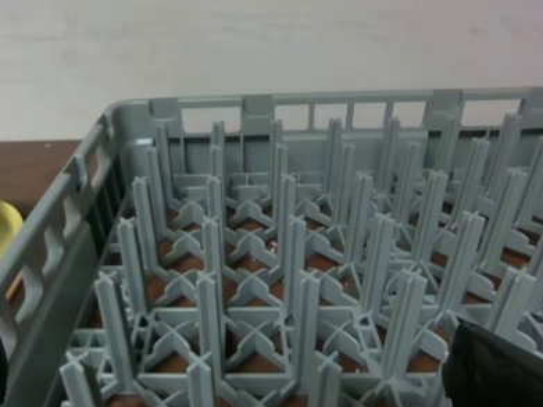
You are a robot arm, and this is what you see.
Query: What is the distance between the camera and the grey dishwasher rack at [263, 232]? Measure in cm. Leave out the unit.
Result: 40.0
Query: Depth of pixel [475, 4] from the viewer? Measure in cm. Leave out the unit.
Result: 54.8
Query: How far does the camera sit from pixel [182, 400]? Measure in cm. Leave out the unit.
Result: 25.4
